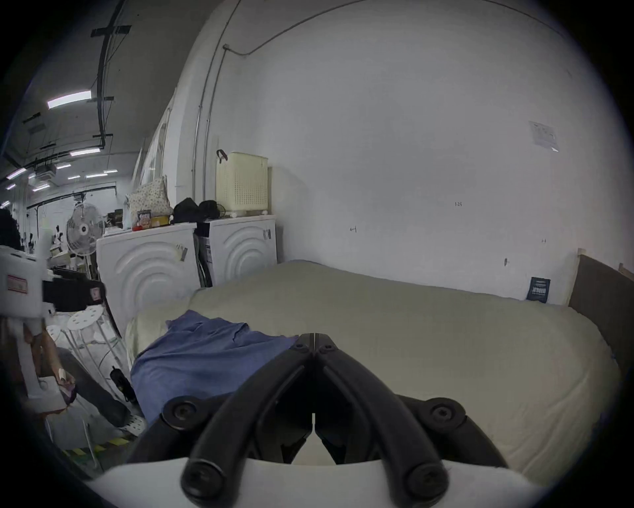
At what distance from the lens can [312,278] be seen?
103.4 centimetres

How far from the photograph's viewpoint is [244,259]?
1180mm

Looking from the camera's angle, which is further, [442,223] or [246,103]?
[246,103]

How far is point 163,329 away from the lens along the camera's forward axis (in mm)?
479

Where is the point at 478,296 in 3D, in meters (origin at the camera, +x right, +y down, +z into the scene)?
(0.823, 0.213, 0.706)

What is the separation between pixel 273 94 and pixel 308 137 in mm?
728

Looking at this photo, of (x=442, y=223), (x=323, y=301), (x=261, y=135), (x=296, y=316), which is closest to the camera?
(x=296, y=316)

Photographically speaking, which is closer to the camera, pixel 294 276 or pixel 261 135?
pixel 294 276

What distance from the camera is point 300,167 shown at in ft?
4.371

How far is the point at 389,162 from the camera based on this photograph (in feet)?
3.191

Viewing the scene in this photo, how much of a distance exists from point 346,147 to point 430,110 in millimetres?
599

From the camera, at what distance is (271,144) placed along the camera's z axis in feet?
4.747

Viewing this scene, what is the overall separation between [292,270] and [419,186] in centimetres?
90.6

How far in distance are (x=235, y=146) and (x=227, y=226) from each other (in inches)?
51.10

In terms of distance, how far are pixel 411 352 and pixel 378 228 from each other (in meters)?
0.798

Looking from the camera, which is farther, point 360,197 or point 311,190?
point 311,190

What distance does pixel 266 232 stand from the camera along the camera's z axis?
1.324 metres

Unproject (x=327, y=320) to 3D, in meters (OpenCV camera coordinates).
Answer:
(0.037, 0.225, 0.618)

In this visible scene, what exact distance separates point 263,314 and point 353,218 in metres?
0.819

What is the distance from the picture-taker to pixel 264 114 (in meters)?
1.424

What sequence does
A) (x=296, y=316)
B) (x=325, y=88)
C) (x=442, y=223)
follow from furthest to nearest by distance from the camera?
(x=325, y=88), (x=442, y=223), (x=296, y=316)

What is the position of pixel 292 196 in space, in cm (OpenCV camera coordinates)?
(-19.1, -45.4, 142.3)

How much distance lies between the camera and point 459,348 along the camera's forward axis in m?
0.406
